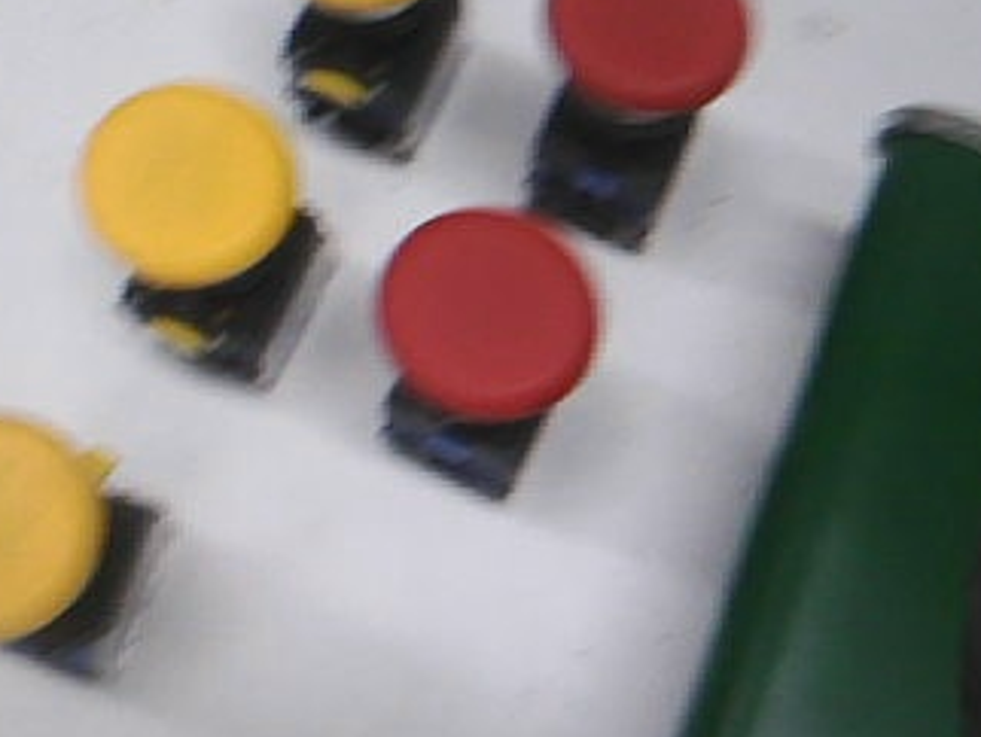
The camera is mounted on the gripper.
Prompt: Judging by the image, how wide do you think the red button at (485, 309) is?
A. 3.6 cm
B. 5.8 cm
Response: A.

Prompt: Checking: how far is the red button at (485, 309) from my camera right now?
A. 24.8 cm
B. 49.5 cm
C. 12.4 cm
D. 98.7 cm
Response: A.

